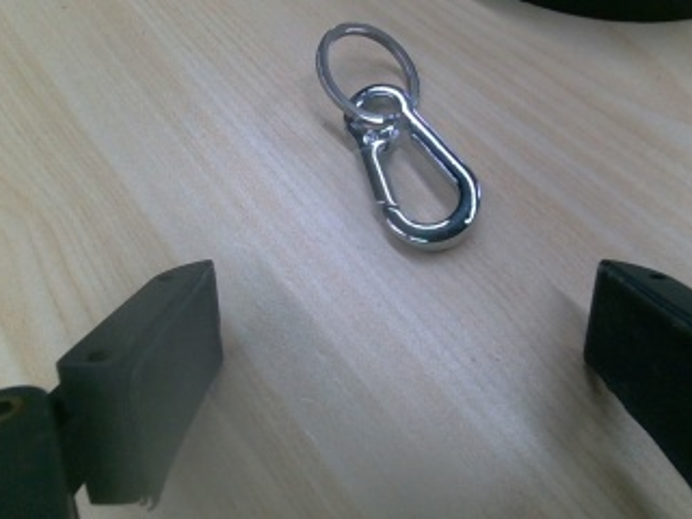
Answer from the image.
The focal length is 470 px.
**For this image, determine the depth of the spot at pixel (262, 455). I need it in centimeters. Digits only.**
10

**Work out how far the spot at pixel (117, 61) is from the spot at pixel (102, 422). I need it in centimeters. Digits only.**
12

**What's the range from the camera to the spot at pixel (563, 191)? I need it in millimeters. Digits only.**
118

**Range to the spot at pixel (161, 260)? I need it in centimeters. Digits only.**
11

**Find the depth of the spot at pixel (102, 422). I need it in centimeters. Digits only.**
6

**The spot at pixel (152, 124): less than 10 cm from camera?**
Nope

